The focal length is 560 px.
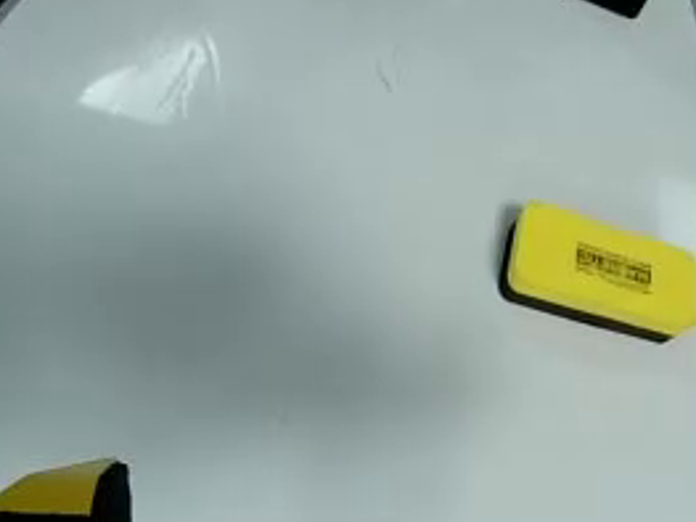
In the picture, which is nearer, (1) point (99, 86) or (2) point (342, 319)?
(2) point (342, 319)

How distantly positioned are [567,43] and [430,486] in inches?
12.83

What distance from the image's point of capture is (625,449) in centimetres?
24.9

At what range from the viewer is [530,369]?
0.266 metres

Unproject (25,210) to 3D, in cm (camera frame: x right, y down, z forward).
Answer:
(-18.7, -2.5, 28.1)

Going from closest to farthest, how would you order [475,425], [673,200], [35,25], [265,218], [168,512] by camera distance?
[168,512] < [475,425] < [265,218] < [673,200] < [35,25]

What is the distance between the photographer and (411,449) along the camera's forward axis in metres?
0.246

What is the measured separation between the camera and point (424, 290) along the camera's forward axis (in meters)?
0.281

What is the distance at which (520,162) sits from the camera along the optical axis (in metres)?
0.320

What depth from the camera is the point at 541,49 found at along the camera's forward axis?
1.205 ft

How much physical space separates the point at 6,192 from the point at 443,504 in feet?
0.951

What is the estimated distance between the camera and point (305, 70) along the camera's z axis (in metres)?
0.338

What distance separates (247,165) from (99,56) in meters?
0.143

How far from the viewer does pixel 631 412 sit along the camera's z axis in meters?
0.258

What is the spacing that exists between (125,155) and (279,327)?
0.448ft

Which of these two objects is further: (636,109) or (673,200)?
(636,109)

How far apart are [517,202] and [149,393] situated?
0.222m

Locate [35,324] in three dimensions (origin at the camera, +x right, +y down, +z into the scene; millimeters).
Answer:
(-163, 34, 255)

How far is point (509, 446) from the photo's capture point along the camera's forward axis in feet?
0.817

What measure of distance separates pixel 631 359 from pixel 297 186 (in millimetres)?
205

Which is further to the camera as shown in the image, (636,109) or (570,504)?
(636,109)

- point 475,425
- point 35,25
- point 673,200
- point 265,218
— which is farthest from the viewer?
point 35,25

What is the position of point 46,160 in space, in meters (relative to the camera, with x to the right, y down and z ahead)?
(-0.183, -0.056, 0.295)
